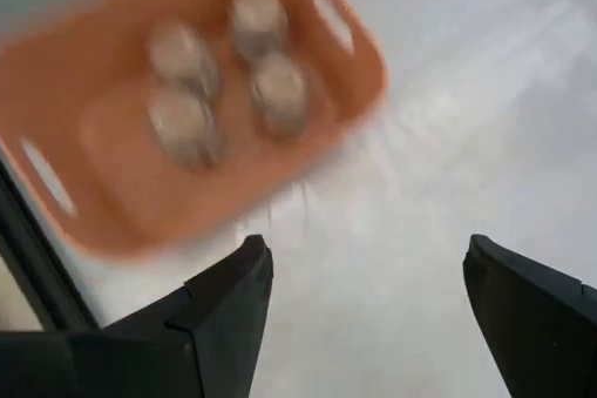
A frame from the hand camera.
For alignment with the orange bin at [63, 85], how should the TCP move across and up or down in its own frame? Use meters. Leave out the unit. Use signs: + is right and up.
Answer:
[-0.187, 0.036]
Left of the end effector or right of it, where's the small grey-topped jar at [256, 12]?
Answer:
left
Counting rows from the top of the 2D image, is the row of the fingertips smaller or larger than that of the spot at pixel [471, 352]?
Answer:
smaller
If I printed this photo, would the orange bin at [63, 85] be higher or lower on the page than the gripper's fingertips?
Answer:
higher
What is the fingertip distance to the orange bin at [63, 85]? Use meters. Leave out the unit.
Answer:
0.247
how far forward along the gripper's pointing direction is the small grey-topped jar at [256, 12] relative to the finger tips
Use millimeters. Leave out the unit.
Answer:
180
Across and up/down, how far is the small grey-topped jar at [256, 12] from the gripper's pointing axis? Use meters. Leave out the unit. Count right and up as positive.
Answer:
[-0.061, 0.081]
